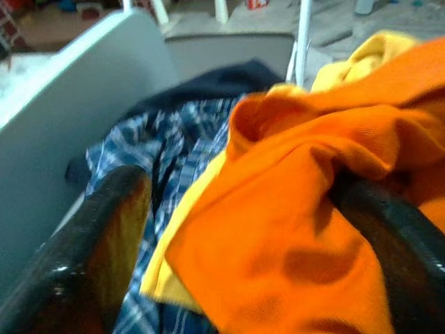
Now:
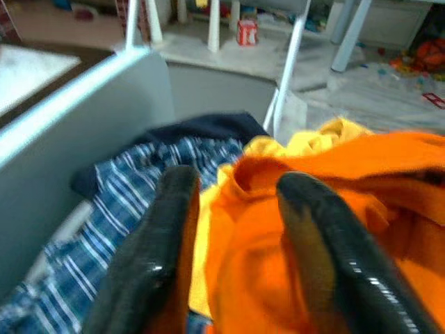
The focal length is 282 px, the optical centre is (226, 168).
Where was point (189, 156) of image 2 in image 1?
[194, 122]
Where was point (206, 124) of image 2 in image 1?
[211, 82]
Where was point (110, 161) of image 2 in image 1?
[102, 142]
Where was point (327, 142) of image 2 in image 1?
[364, 67]
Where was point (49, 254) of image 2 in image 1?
hidden
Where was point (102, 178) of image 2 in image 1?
[93, 162]
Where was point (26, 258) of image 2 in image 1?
[27, 264]
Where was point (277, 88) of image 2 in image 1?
[295, 41]
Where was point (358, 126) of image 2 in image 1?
[407, 40]
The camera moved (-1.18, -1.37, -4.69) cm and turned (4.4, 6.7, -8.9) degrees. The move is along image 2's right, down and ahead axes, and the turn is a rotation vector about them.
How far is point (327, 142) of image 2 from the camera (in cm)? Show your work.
Match in image 1: (364, 67)
Lens distortion: small
With the camera's turn undone = (364, 67) rotated by (-4.4, -6.7, 8.9) degrees = (334, 113)
Shift in y = 113 - 142 = -29 px
Pixels from centre = 113 - 168 = -55 px
Depth = (focal length * move down - pixels from centre * move ahead) / shift = (282 * (-1.37) - (-55) * (-4.69)) / (-29) = (-386.34 - 257.95) / (-29) = -644.29 / (-29) = 22.2 cm
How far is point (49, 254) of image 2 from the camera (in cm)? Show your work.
Match in image 1: hidden, so can't triangulate
Depth ~ 19.3 cm
